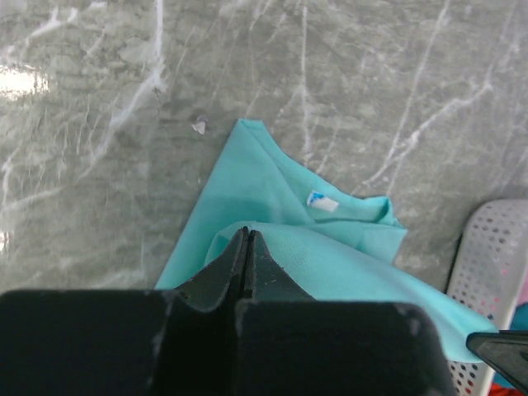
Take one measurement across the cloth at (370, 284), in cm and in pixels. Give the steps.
Real size ~ 23.8 cm
Endpoints: (199, 199), (469, 333)
Size in the image = sqrt((469 - 199)**2 + (333 - 199)**2) = 301 px
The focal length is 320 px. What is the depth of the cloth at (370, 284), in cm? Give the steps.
Distance from the camera = focal length * real size / size in the image = 320 * 23.8 / 301 = 25.3 cm
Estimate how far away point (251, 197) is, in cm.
24.3
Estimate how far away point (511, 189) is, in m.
0.479
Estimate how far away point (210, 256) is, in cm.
23.6
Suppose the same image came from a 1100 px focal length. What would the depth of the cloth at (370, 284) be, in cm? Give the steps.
Distance from the camera = focal length * real size / size in the image = 1100 * 23.8 / 301 = 87.0 cm
